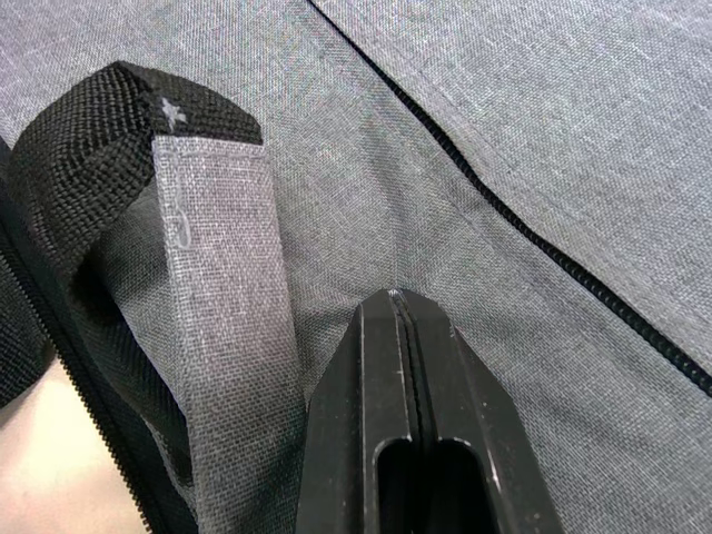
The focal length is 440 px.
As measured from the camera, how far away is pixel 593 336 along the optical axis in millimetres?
90

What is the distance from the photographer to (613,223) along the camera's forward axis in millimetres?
94

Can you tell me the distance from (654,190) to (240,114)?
0.299 feet

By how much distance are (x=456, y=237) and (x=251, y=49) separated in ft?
0.251

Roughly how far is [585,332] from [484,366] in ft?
0.112

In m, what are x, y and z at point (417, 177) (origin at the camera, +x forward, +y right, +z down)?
(0.105, 0.016, -0.022)

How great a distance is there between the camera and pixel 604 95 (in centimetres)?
10.4

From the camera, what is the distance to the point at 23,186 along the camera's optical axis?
87 mm

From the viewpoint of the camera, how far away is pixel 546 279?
0.309 ft

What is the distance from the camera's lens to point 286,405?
0.079 metres

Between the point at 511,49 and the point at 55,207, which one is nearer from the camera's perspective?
the point at 55,207

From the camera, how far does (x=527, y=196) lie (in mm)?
98

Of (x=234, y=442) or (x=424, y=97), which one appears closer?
(x=234, y=442)

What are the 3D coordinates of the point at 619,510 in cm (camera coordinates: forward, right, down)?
(7.9, 4.9, 4.4)

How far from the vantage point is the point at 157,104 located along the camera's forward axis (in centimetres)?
7.6

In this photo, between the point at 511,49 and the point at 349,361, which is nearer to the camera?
the point at 349,361

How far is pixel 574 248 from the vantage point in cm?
9.3

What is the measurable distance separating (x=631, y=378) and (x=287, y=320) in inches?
2.74

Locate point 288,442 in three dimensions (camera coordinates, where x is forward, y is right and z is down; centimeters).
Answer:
(7.8, -1.1, 3.1)

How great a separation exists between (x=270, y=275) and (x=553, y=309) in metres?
0.059
